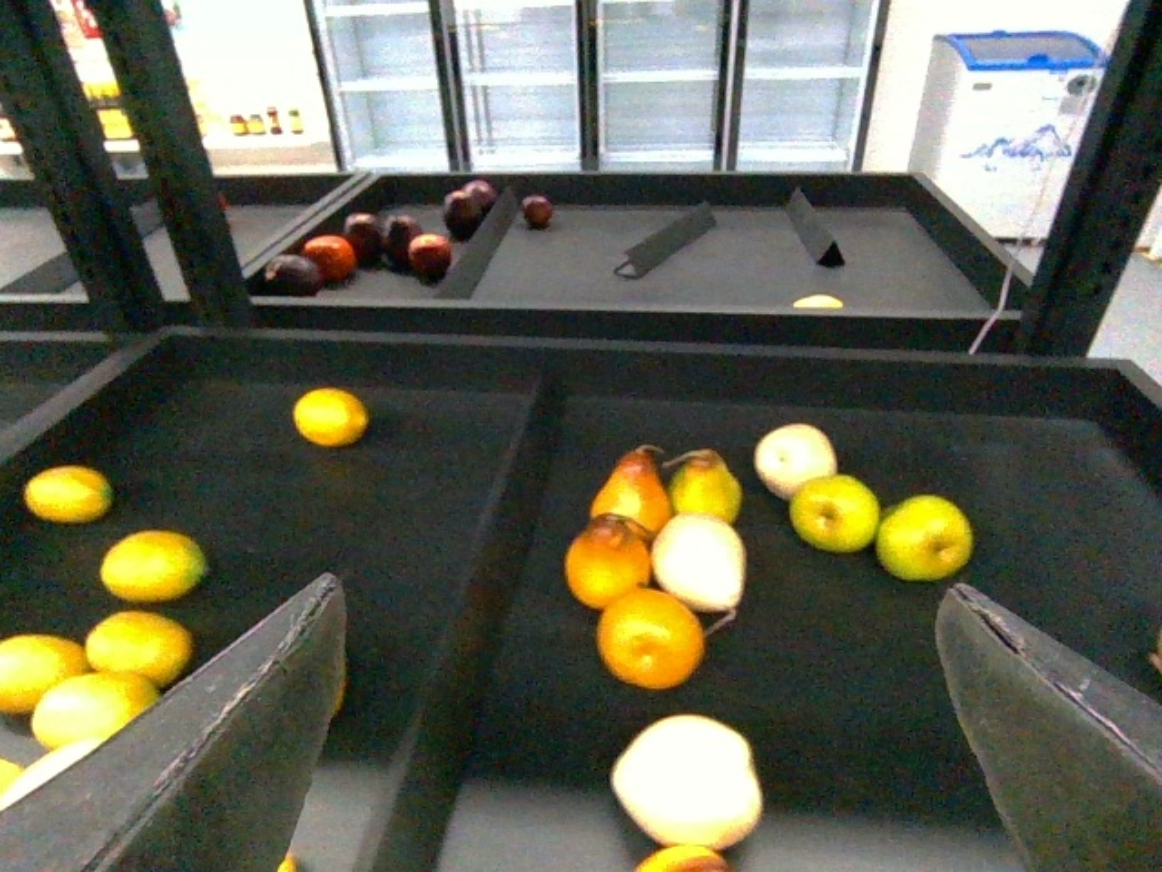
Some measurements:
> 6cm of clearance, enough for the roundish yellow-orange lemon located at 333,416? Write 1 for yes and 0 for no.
0
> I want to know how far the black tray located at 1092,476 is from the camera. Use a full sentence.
Measured from the camera, the black tray located at 1092,476 is 77.8cm away.
